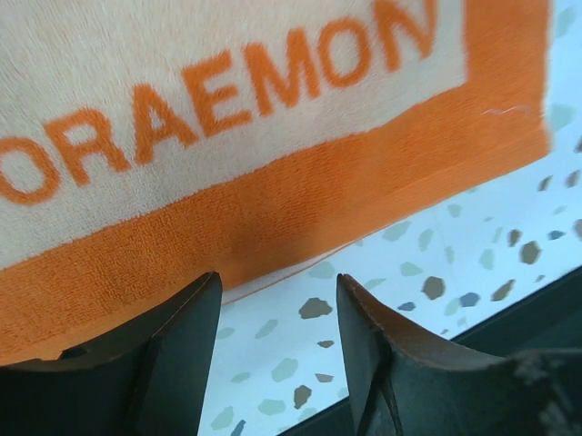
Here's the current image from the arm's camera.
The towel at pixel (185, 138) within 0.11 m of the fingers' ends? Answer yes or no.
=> Yes.
